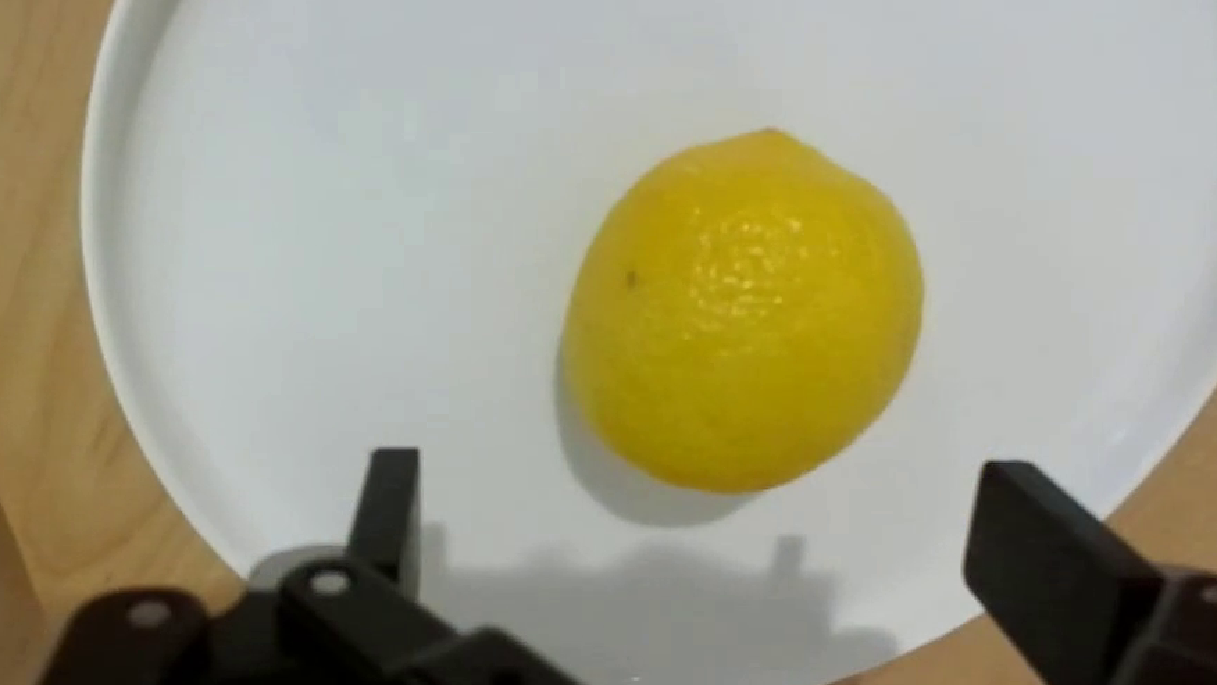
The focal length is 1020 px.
the lemon at pixel x=745, y=311 breadth (inches)	2.6
foreground pick, the lemon at pixel x=745, y=311 vs the plate at pixel x=375, y=199	lemon
Euclidean the lemon at pixel x=745, y=311–the plate at pixel x=375, y=199 (inches)	3.3
